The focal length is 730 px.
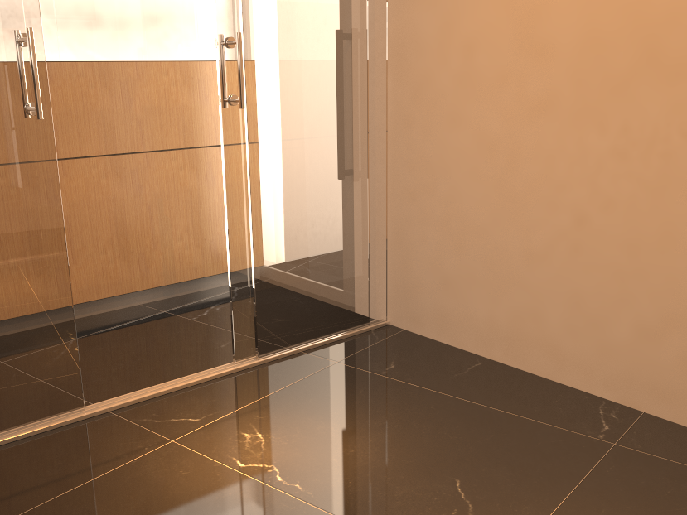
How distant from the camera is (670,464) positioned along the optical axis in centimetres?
260

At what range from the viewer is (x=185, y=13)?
14.2 feet

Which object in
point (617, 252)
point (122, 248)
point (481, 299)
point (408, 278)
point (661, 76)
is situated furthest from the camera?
point (122, 248)

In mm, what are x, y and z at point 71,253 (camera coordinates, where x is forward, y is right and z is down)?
(4114, -1534, -21)

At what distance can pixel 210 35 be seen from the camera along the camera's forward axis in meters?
4.45

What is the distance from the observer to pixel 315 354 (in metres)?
3.66

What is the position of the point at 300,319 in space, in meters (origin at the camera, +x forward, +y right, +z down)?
(3.67, -0.22, 0.31)

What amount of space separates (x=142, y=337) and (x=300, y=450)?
1555mm

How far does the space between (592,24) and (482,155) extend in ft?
2.45

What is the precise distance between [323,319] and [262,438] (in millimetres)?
1052

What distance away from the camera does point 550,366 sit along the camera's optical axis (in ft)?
10.9

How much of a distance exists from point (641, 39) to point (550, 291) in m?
1.10

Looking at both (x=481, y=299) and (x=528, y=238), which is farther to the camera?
(x=481, y=299)

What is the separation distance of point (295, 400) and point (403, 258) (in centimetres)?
112

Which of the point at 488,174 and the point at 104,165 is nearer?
the point at 488,174

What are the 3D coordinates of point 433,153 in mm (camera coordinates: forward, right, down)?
(3637, 440, -512)

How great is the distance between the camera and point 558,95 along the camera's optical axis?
306 cm

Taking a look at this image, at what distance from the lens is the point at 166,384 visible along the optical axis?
329 cm

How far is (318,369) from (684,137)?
1836mm

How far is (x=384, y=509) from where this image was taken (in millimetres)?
2347

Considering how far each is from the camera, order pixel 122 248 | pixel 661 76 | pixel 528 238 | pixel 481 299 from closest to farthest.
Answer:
pixel 661 76
pixel 528 238
pixel 481 299
pixel 122 248

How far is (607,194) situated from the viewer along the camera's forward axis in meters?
2.97
